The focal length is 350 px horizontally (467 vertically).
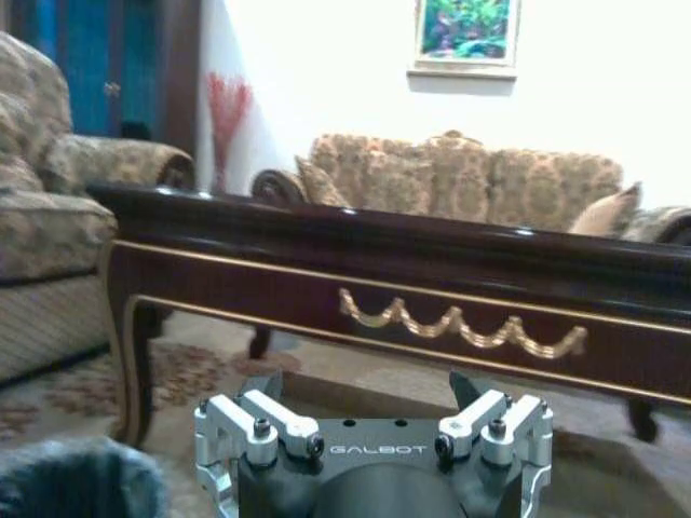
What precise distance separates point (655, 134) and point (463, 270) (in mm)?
2481

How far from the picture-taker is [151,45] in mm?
2747

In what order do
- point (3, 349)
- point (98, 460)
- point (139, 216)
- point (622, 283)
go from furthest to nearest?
point (3, 349), point (139, 216), point (622, 283), point (98, 460)

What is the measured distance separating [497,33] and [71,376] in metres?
2.80

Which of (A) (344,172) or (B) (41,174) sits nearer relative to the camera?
(B) (41,174)

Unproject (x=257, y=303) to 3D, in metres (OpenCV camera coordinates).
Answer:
(-0.197, 0.060, 0.758)

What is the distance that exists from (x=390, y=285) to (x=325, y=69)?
2409mm

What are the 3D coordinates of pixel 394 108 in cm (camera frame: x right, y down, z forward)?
(34.9, -90.3, 266.6)

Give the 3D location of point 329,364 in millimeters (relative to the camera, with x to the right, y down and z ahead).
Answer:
(-84, 323, 1552)

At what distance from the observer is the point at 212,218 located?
763mm

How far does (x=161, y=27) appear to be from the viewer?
102.03 inches

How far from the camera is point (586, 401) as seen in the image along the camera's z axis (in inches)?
57.54

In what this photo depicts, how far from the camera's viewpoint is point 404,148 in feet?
7.95

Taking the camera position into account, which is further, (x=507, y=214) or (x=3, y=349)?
(x=507, y=214)

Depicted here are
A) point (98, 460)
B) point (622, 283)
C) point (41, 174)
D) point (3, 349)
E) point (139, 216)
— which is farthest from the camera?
point (41, 174)

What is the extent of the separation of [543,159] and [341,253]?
2.02 meters

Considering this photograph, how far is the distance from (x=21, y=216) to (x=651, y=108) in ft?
10.57

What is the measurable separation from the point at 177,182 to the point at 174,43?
1572mm

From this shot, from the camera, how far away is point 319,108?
2791 mm

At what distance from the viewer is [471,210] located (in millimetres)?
2254

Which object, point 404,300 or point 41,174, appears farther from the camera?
point 41,174

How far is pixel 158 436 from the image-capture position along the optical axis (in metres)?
0.95

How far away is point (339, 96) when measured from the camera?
2752mm
